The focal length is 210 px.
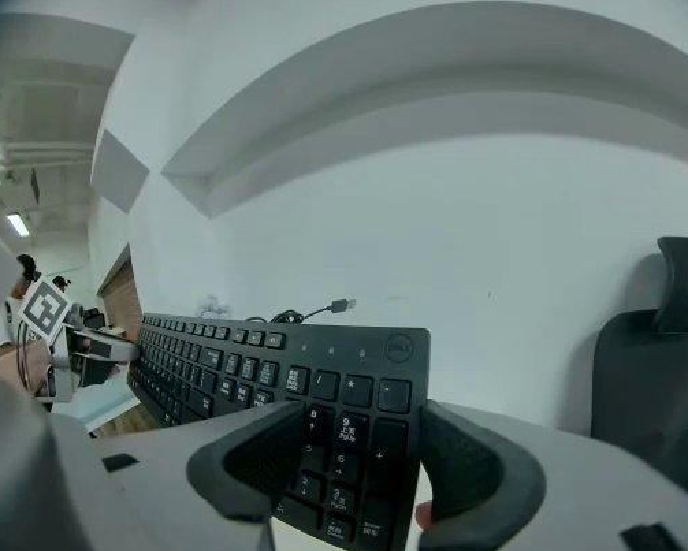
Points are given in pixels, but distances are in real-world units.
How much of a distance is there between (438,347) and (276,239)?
0.446m

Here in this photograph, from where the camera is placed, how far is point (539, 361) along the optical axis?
0.907ft

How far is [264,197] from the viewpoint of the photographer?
509 millimetres

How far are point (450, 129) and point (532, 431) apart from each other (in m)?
0.433

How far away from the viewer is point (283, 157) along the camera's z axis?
467 mm

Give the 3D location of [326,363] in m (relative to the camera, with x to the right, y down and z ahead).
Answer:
(-0.011, 0.049, 0.109)

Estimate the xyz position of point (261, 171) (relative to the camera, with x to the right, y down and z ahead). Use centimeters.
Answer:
(-21.3, -26.9, 50.2)

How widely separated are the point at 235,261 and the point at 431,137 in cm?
58.2

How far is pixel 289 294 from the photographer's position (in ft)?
1.687

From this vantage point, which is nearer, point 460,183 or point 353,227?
point 460,183

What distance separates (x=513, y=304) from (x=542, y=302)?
5.6 cm

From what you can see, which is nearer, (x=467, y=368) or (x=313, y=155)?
(x=467, y=368)

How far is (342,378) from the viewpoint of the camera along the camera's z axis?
0.339 ft

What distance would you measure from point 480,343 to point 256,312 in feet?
1.890

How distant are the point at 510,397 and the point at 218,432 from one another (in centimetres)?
50.5

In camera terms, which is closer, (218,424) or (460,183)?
(218,424)

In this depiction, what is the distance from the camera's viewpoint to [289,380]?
0.364 feet

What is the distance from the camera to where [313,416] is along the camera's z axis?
3.87 inches

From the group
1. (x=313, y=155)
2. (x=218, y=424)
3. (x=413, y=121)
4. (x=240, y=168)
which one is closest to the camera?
(x=218, y=424)

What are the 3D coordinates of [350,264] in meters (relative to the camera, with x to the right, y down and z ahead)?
(0.014, -0.023, 0.428)

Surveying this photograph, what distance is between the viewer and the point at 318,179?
1.431 feet

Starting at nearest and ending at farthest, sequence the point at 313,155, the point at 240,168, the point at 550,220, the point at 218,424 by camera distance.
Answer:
the point at 218,424, the point at 550,220, the point at 313,155, the point at 240,168

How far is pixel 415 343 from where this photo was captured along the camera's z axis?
0.101 metres
